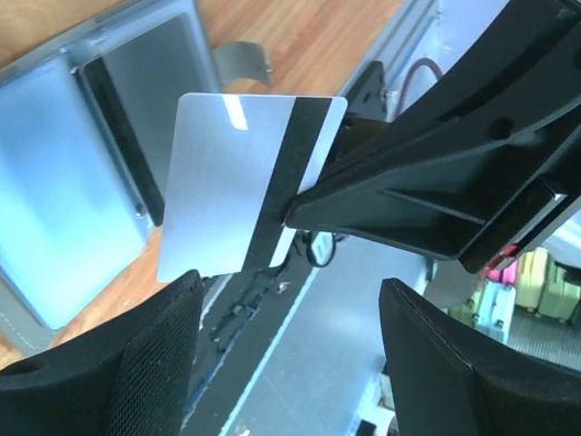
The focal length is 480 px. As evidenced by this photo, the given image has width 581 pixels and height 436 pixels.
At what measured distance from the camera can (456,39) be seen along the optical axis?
2.077 feet

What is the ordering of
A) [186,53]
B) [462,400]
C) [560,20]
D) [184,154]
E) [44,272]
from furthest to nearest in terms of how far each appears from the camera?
[186,53], [44,272], [560,20], [184,154], [462,400]

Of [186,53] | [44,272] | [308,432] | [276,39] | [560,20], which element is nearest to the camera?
[560,20]

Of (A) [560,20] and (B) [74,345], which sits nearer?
(B) [74,345]

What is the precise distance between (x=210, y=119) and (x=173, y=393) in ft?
0.241

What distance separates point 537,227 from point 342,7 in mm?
264

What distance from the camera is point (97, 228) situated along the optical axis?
8.10 inches

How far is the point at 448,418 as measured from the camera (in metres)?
0.079

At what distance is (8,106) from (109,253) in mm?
77

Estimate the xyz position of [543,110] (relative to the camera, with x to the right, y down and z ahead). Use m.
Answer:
(0.084, -0.036, 0.156)

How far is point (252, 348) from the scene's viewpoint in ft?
1.216

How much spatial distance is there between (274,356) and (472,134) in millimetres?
297

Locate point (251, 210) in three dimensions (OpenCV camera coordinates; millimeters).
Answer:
(-14, -3, 169)

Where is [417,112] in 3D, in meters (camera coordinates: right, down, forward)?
(0.048, -0.040, 0.179)

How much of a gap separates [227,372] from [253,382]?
4.6 cm

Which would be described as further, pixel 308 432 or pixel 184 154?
pixel 308 432

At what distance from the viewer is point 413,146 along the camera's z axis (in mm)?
172

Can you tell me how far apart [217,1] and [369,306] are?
0.463 m

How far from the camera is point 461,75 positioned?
17.7 cm

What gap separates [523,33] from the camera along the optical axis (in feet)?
0.549

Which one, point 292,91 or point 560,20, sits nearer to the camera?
point 560,20

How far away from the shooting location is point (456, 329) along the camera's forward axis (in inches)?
3.71

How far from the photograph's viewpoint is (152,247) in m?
0.254
